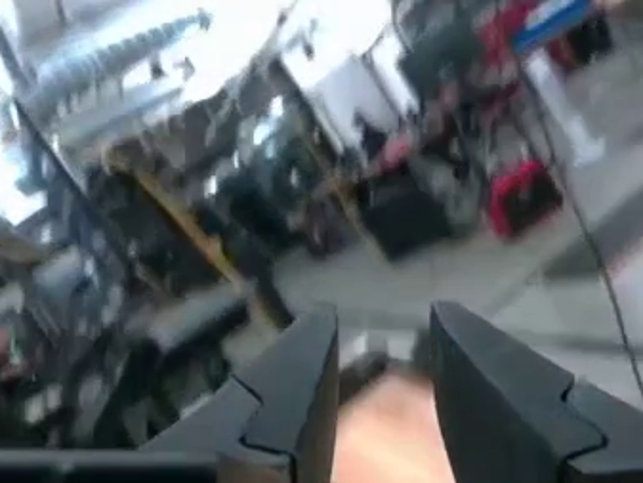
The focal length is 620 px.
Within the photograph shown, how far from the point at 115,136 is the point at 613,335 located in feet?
13.36

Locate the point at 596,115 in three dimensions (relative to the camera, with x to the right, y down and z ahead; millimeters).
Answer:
(2339, -1072, 5119)

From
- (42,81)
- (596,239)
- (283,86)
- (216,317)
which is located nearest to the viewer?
(216,317)

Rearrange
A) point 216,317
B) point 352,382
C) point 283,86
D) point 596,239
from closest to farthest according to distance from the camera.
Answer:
1. point 352,382
2. point 216,317
3. point 596,239
4. point 283,86

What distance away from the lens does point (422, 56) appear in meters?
4.60

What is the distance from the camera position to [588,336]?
2397mm

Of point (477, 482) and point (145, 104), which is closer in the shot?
point (477, 482)

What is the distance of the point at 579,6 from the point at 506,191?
173.4cm

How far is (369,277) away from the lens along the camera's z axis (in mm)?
5133

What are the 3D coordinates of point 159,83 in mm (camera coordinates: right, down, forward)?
(-1326, -1301, 5015)

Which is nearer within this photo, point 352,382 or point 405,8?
point 352,382

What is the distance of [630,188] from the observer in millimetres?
3600

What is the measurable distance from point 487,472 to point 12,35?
4.69 metres

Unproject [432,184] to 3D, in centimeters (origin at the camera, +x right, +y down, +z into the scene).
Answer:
(87.5, -45.4, 481.7)

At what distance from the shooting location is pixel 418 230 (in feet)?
15.89

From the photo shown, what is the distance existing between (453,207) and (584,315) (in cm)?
241.9

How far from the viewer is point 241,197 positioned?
5331 mm

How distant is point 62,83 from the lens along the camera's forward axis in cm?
458.6

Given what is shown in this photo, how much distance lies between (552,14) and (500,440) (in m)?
5.12

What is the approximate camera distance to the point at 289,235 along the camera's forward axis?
17.824ft

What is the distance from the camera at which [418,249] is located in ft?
16.30

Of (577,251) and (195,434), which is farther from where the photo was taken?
(577,251)

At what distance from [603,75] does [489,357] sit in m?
5.77
